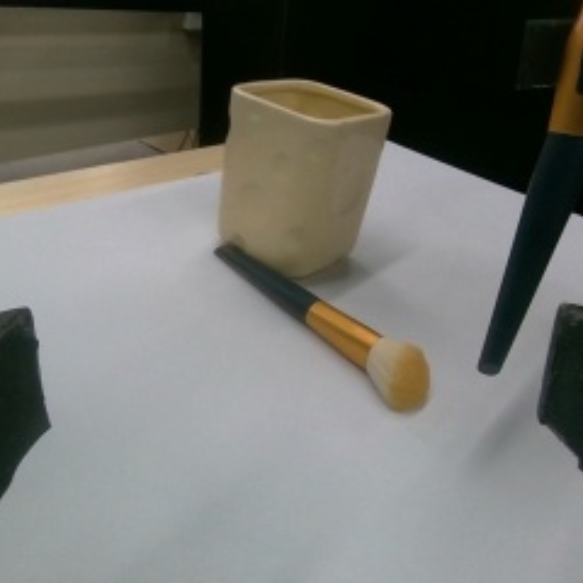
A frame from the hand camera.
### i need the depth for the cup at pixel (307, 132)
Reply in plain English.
28.9 cm.

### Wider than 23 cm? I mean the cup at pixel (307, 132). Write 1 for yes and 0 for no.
0

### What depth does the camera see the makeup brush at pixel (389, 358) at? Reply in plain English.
Maybe 26.2 cm.

